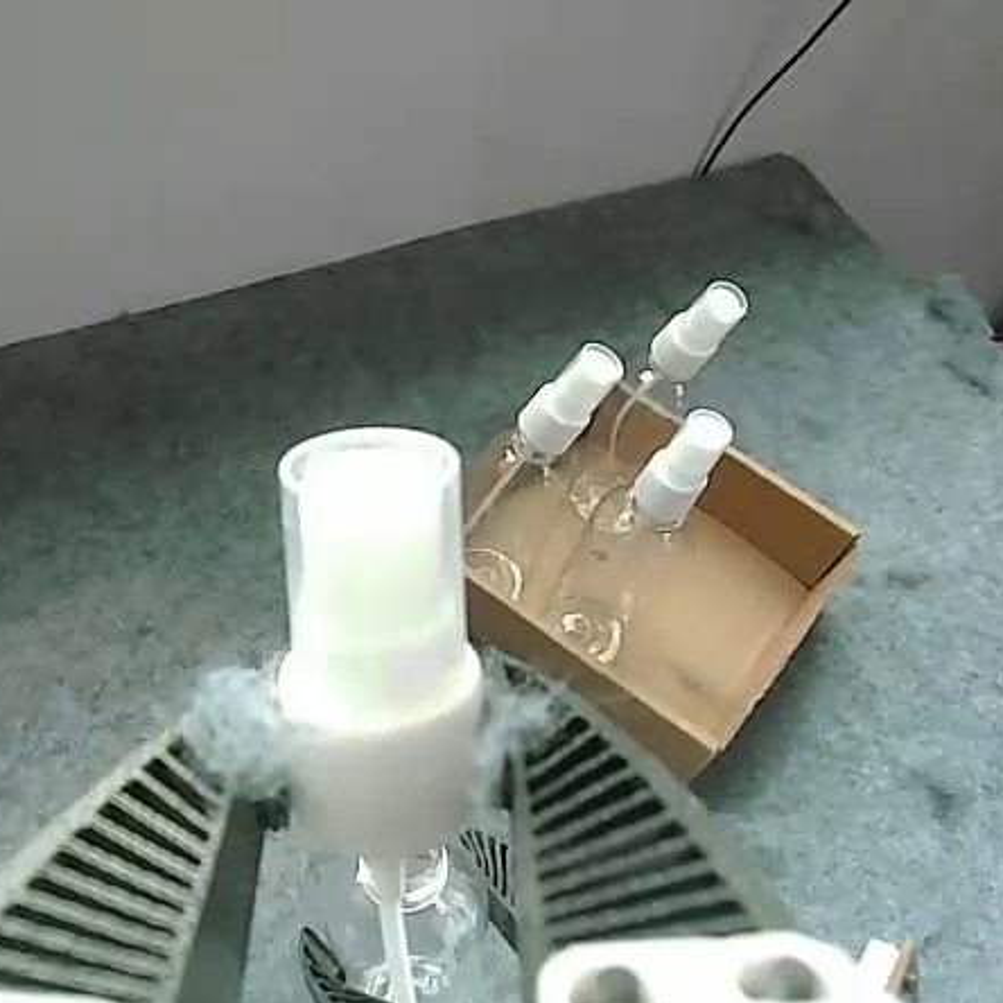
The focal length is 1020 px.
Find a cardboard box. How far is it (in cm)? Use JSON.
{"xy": [757, 565], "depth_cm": 51.4}
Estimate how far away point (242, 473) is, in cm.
51.0
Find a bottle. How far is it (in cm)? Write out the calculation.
Pixel: (606, 586)
Edge pixels: (601, 507), (676, 547)
Size in the image = √((676 − 601)² + (547 − 507)²) = 85 px
Real size ≈ 4.2 cm
Distance from the camera = focal length × real size ÷ size in the image = 1020 × 4.2 ÷ 85 = 50.4 cm
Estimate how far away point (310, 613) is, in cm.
11.0
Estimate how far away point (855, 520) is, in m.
0.540
